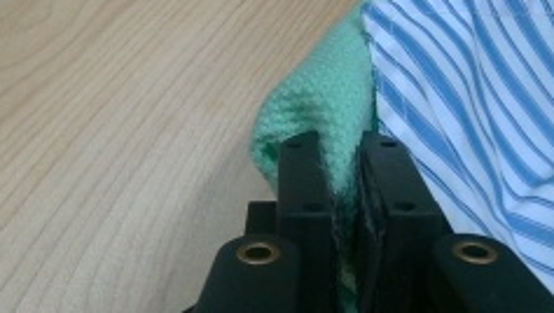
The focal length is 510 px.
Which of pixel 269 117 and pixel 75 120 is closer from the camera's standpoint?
pixel 269 117

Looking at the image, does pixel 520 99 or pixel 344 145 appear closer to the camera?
pixel 344 145

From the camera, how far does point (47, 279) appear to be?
0.142 metres

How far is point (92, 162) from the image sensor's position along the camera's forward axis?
0.524ft

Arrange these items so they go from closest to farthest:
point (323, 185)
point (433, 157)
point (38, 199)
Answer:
1. point (323, 185)
2. point (433, 157)
3. point (38, 199)

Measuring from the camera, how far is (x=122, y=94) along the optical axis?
172 millimetres

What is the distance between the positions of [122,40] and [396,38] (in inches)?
3.98

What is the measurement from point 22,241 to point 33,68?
62mm

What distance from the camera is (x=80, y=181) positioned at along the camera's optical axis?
0.157 m

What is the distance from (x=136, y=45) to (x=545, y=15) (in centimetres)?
13.1

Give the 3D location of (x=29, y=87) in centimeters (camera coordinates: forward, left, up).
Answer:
(17.3, 8.2, 2.3)

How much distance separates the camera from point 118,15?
0.188 metres

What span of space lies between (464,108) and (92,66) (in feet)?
0.401

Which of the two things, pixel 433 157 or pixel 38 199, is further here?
pixel 38 199

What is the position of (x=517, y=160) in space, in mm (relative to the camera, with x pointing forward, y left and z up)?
(132, -64, -1)

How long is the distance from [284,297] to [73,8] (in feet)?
0.529

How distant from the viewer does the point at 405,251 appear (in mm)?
80

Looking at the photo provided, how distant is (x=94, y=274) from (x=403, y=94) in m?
0.097

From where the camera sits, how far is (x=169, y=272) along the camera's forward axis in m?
0.143

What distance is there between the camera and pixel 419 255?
0.263 ft

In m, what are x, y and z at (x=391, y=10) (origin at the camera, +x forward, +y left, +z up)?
(0.133, -0.030, 0.038)

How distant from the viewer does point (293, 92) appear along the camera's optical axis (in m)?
0.113

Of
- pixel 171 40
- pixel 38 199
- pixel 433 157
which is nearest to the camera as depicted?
pixel 433 157
